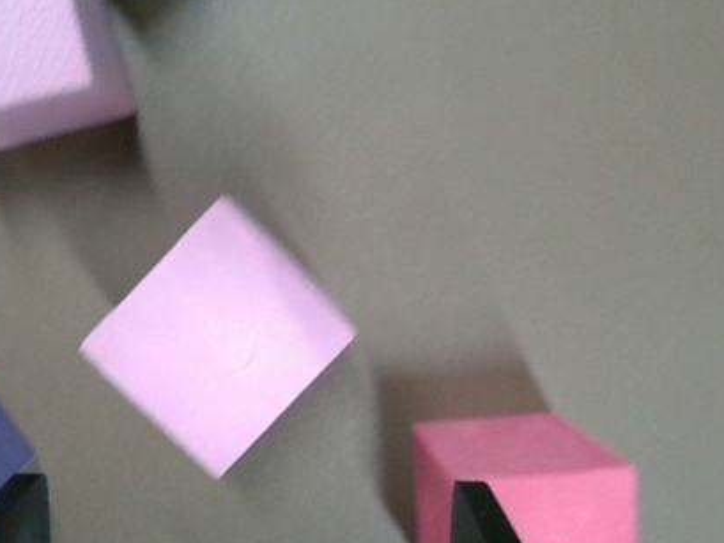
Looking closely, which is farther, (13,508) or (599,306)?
(599,306)

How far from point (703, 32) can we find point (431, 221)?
13.2cm

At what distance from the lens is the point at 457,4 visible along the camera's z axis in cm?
26.8

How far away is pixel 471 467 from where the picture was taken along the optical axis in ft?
0.768

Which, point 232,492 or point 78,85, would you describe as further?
point 232,492

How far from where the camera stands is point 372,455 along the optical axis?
0.280 m

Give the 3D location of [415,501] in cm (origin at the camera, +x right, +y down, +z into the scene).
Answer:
(2.1, 9.4, 28.4)

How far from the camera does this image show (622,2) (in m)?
0.277

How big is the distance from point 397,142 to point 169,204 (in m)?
0.092

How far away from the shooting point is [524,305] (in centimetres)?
28.3

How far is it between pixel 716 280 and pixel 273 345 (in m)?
0.191

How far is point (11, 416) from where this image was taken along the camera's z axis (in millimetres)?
258

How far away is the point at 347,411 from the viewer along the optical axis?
0.276 meters

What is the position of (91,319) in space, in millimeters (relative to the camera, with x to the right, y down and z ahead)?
(-106, 19, 258)

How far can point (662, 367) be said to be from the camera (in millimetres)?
293

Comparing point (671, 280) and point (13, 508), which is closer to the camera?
point (13, 508)

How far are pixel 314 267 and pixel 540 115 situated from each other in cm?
10.7

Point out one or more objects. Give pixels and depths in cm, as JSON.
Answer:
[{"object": "tilted pink block", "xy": [220, 335], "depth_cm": 20.8}]
